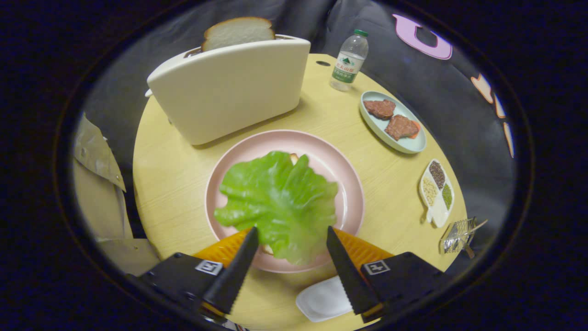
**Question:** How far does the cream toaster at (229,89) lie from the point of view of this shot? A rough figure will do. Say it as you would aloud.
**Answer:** Five inches.

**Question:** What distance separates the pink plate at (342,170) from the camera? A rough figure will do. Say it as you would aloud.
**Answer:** Eight inches.

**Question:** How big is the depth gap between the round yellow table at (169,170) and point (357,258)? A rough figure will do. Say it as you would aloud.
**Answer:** Four inches.

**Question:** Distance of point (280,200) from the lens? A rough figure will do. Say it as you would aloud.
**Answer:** Six inches.

